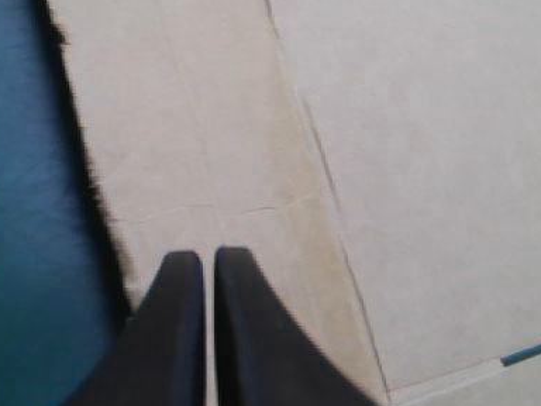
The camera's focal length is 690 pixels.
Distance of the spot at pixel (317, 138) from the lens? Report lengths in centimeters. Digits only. 29.9
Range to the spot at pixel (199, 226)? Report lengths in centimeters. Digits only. 27.6
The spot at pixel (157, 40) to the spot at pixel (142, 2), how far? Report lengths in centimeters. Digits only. 1.8
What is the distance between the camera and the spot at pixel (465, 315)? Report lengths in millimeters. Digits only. 312
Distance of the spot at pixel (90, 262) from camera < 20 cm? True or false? False
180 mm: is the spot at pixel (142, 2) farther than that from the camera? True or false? True
